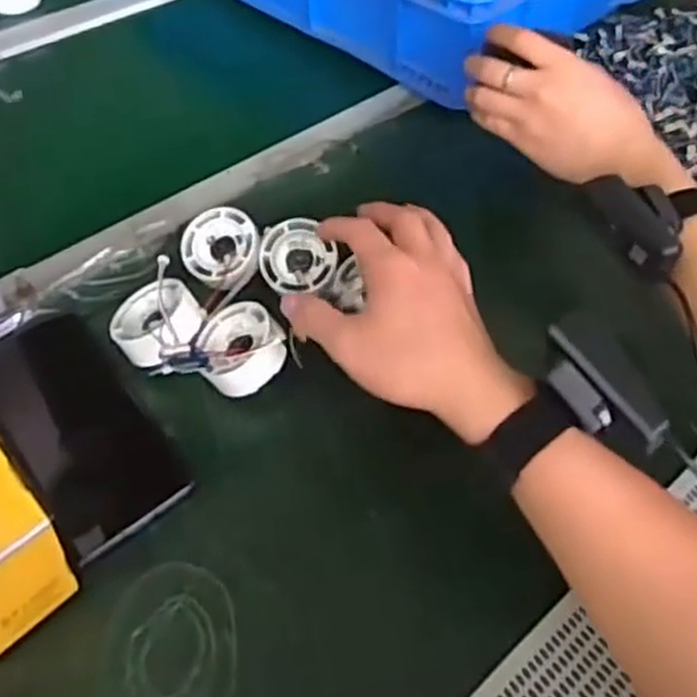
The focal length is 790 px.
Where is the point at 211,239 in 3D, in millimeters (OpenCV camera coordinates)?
(-99, -82, 559)

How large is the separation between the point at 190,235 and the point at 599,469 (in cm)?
31.4

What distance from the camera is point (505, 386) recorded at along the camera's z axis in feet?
1.349

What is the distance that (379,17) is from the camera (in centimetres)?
68.1

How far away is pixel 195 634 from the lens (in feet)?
1.425

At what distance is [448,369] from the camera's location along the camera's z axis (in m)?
0.420

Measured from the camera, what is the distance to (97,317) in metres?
0.550

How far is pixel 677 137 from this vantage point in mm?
670

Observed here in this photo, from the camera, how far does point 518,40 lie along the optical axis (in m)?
0.539

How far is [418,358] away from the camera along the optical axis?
1.398ft

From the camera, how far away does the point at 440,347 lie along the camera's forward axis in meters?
0.424

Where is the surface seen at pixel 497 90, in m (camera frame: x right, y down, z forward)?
(0.108, -0.188, 0.545)

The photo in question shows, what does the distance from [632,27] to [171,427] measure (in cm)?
62.9

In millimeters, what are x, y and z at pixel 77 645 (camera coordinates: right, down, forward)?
(-135, 139, 433)
